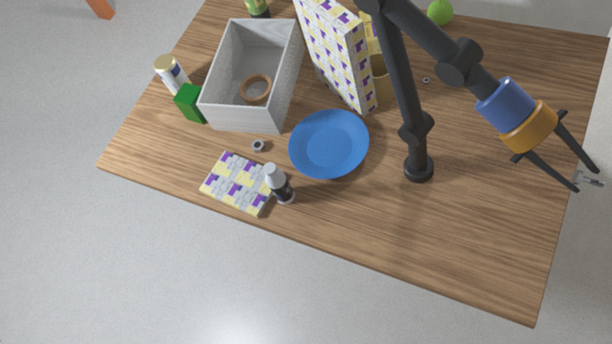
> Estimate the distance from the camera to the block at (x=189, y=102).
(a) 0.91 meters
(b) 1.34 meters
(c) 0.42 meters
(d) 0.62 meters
b
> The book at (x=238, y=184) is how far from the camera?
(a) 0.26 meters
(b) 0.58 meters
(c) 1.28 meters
c
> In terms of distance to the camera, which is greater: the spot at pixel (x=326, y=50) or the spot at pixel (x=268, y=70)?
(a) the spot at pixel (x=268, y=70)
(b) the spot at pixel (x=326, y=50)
a
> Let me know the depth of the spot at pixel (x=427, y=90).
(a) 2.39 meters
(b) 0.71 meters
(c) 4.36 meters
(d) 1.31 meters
d
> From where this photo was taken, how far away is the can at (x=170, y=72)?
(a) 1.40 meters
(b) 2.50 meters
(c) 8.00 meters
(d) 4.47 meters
a
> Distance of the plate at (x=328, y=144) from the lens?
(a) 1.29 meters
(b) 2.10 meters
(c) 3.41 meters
a
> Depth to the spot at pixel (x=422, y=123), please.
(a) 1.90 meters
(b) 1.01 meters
b
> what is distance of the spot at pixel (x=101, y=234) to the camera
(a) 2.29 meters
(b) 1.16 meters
a
